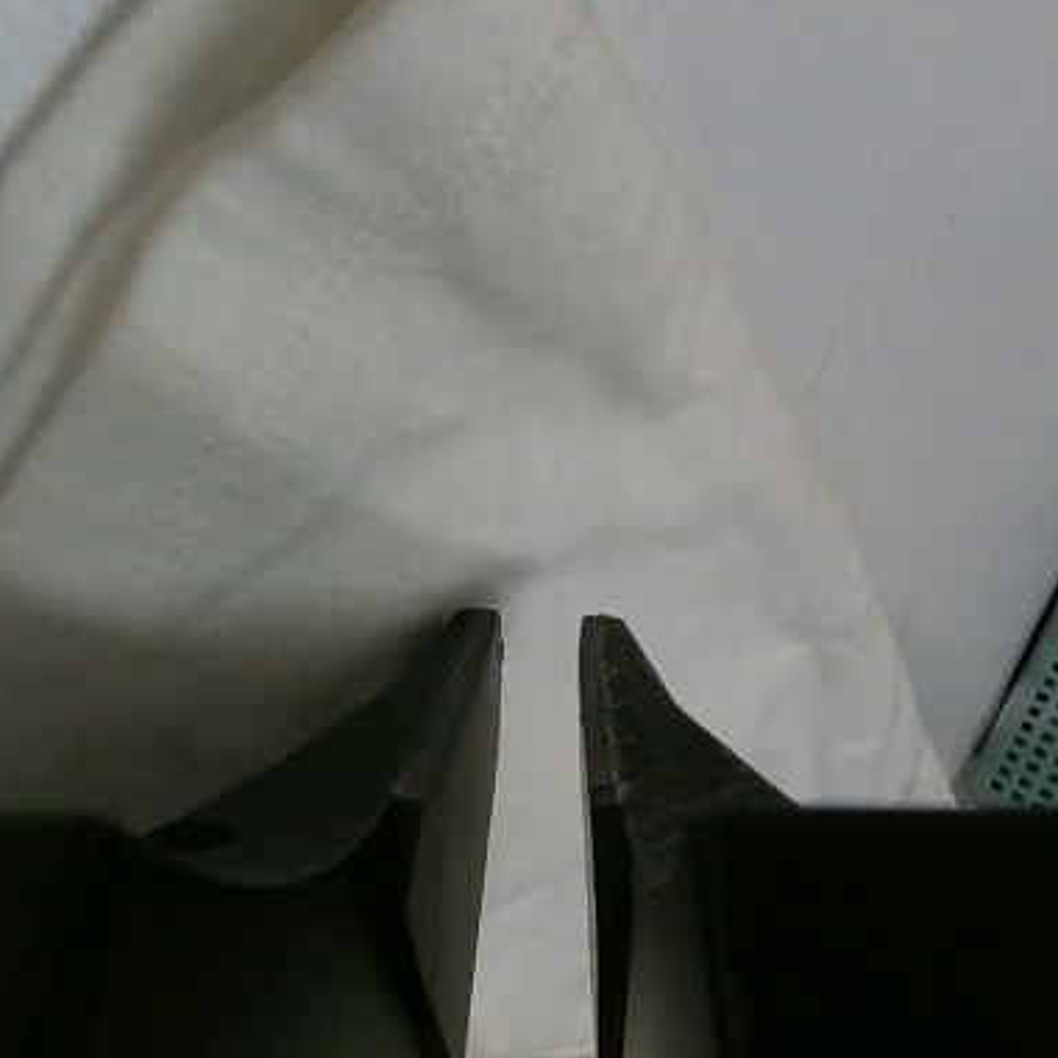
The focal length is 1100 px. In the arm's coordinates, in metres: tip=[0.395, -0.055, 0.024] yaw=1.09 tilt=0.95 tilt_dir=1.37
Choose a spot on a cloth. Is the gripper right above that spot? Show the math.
Cloth: at (329, 335)
Going straight down, the gripper lands at: (472, 602)
Error right in the picture ≈ -0.023 m
Error up in the picture ≈ 0.055 m
Picture right, in the arm's axes = (cos(yaw), sin(yaw)) = (cos(1.09), sin(1.09)) = (0.462, 0.887)
Picture up, in the arm's axes = (-sin(yaw), cos(yaw)) = (-0.887, 0.462)
Move = error right × picture right + error up × picture up = -0.023 × (0.462, 0.887) + 0.055 × (-0.887, 0.462) = (-0.059, 0.005) m
Goal = tip + move = (0.395, -0.055) + (-0.059, 0.005) = (0.336, -0.050) m
Distance to move = √((-0.059)² + 0.005²) = 0.059 m
Lined up (within 0.02 m)? 0.059 ≥ 0.02, so no
